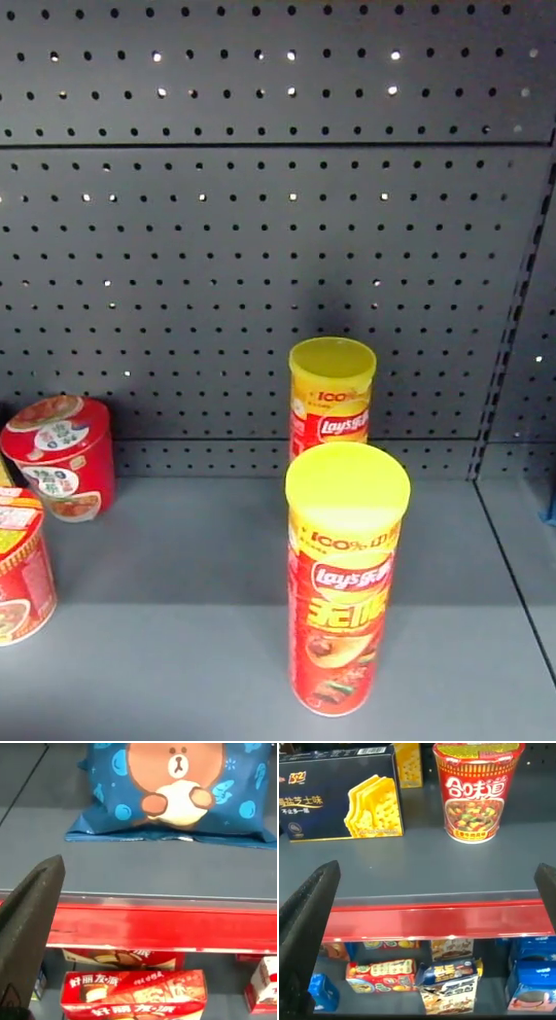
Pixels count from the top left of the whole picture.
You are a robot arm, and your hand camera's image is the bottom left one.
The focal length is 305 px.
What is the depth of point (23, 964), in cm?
8.5
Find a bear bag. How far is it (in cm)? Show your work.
Pixel: (177, 773)
Endpoints: (86, 771), (267, 778)
Size in pixels = sqrt((267 - 86)^2 + (778 - 771)^2) = 181 px
Real size ≈ 16.9 cm
Distance = focal length * real size / size in pixels = 305 * 16.9 / 181 = 28.5 cm
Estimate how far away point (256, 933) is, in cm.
25.6
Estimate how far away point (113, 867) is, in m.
0.273
